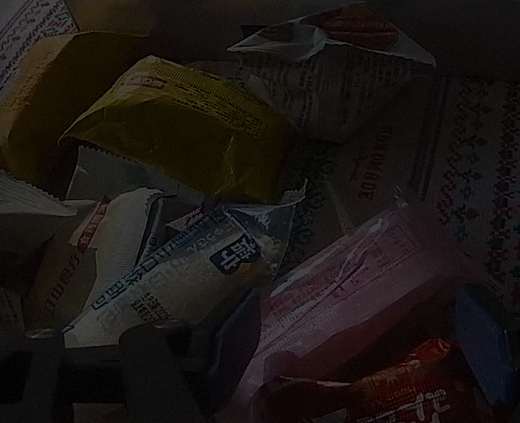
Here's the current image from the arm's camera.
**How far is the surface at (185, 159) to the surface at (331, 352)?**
8.8 cm

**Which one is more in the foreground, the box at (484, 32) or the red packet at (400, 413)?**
the red packet

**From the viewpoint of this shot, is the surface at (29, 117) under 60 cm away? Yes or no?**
yes

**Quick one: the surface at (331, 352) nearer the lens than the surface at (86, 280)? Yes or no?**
yes

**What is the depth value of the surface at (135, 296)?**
18.7 cm

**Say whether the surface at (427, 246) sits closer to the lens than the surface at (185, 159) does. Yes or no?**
yes

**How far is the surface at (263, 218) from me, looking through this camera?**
19.8 cm

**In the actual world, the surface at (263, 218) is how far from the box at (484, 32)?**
12.4 cm

